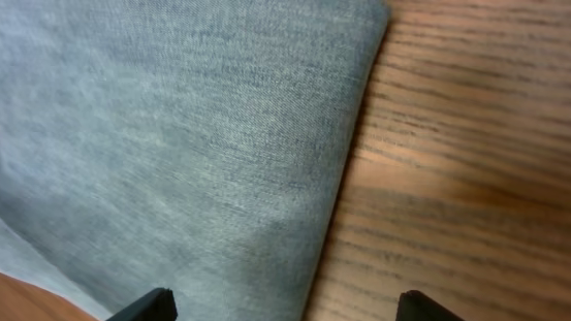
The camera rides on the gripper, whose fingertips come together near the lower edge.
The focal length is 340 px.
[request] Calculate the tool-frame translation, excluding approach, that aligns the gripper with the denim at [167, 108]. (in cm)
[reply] Left 5.7 cm; up 3.7 cm.
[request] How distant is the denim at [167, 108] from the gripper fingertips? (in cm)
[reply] Roughly 11.4 cm.
